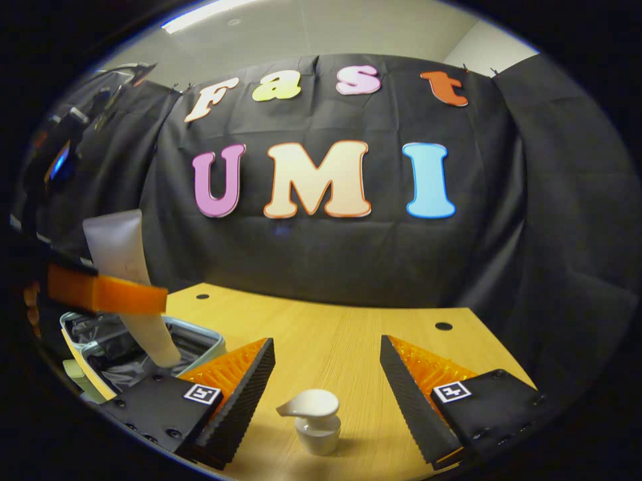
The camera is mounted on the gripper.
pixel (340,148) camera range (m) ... 0.716
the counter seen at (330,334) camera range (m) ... 0.527
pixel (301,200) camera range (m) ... 0.755
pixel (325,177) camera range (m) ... 0.734
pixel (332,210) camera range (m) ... 0.742
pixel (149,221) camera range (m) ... 0.857
